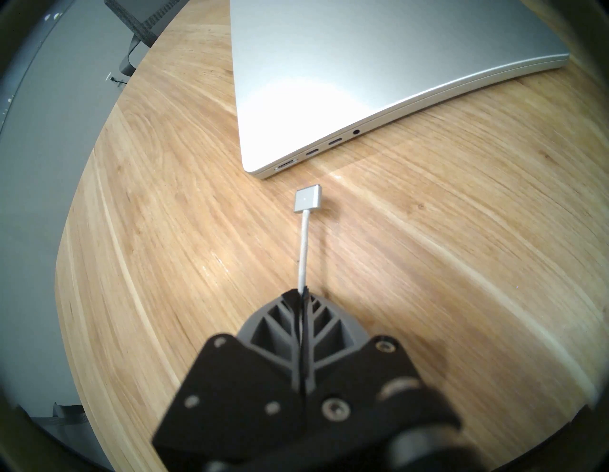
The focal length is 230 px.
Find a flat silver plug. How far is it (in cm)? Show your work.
Position in the image: (308, 199)
Edges: (294, 201), (321, 195)
Span in the image = √((321 − 294)² + (201 − 195)²) = 28 px
Real span ≈ 1.6 cm
Depth = focal length × real span ÷ span in the image = 230 × 1.6 ÷ 28 = 13.1 cm
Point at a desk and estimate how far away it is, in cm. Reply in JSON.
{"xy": [445, 250], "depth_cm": 10.5}
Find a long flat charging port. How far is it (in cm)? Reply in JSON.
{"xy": [285, 164], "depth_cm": 14.4}
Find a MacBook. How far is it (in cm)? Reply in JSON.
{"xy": [362, 65], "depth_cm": 12.4}
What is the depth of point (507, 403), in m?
0.078
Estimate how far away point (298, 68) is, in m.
0.145
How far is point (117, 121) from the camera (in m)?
0.340
